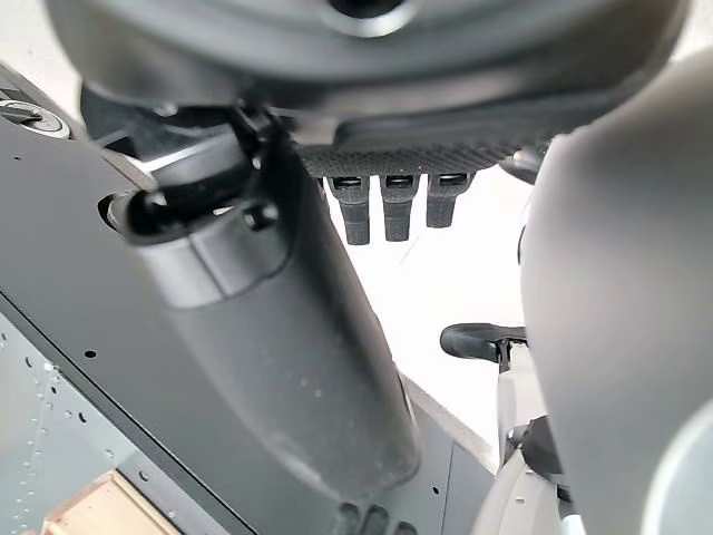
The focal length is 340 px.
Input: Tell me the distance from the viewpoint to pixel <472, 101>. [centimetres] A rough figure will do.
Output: I'd say 5 centimetres.
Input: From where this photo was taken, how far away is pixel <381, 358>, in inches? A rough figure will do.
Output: I'd estimate 3 inches.
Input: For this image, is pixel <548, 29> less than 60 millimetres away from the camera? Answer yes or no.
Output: yes
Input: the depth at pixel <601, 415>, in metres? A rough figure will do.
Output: Estimated at 0.06 metres.
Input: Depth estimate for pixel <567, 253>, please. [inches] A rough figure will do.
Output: It's 3 inches away.
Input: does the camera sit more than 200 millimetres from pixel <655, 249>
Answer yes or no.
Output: no
